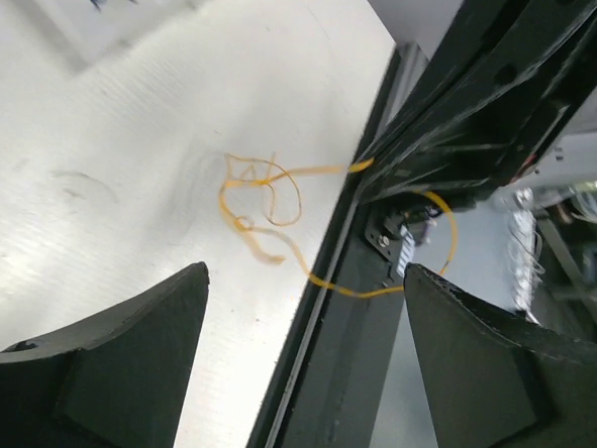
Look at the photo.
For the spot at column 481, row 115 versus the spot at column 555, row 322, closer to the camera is the spot at column 481, row 115.
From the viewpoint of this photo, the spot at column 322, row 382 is 0.421 m away.
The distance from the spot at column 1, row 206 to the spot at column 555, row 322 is 4.488 m.
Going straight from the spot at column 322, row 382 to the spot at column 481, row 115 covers 0.329 m.
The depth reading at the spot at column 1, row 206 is 0.257 m.
